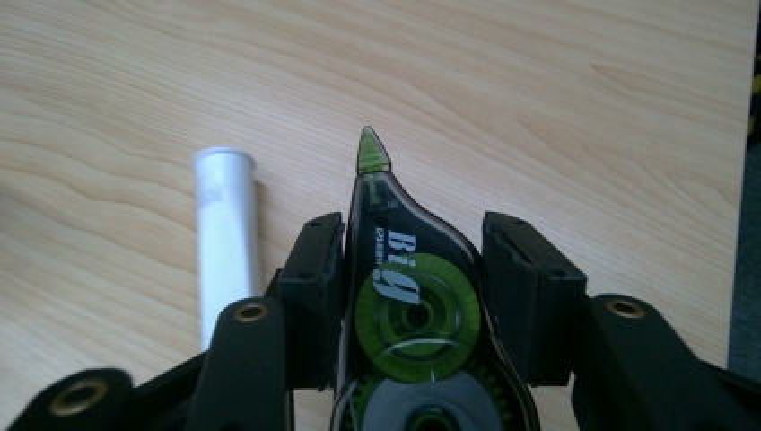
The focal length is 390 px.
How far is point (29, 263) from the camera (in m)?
0.17
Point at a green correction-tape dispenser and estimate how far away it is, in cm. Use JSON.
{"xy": [408, 297], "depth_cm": 8.5}
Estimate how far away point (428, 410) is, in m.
0.08
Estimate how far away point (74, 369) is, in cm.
15.2
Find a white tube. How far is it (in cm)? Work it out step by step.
Location: (225, 237)
Opposite edges: (197, 249), (257, 246)
Span in pixels = sqrt((257 - 197)^2 + (249 - 246)^2) = 60 px
Actual span: about 2.2 cm
Depth = focal length * actual span / span in pixels = 390 * 2.2 / 60 = 14.3 cm
